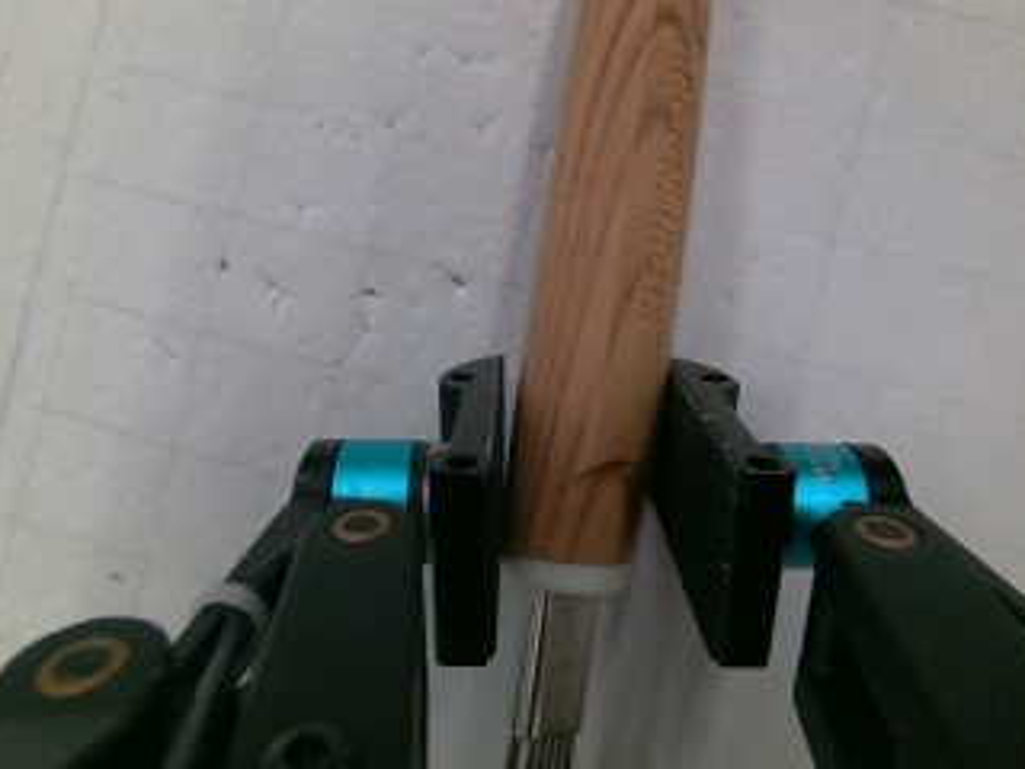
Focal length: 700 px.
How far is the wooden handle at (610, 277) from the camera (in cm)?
8.6
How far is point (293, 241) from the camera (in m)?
0.113
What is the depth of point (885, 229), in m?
0.108
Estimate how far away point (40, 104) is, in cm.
11.6
